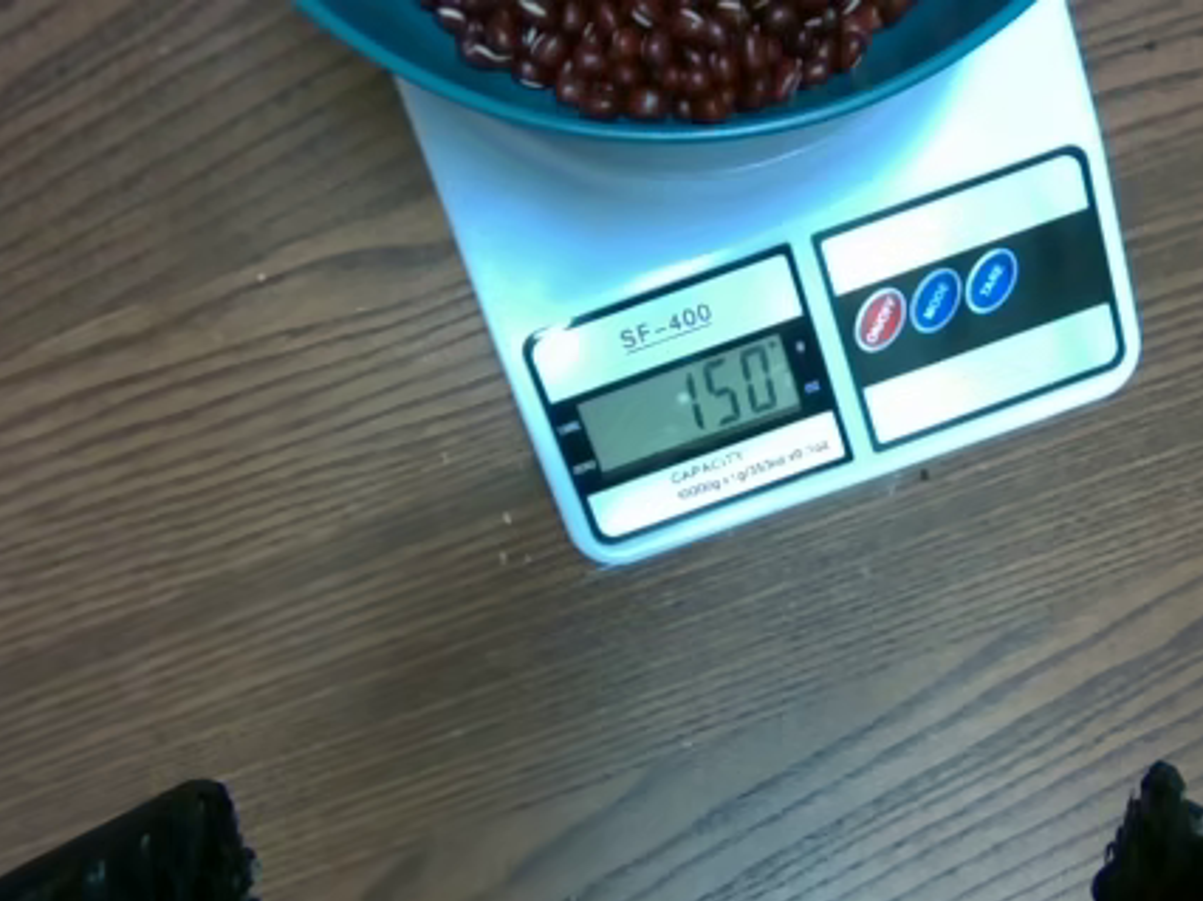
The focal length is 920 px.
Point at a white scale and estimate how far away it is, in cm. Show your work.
Position in the image: (800, 306)
Edge pixels: (492, 330), (1108, 176)
Size in pixels = √((1108 − 492)² + (330 − 176)²) = 635 px
True size ≈ 15.3 cm
Distance from the camera = focal length × true size / size in pixels = 920 × 15.3 / 635 = 22.2 cm
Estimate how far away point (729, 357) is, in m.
0.224
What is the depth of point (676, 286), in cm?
21.9
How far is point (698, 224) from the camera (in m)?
0.216
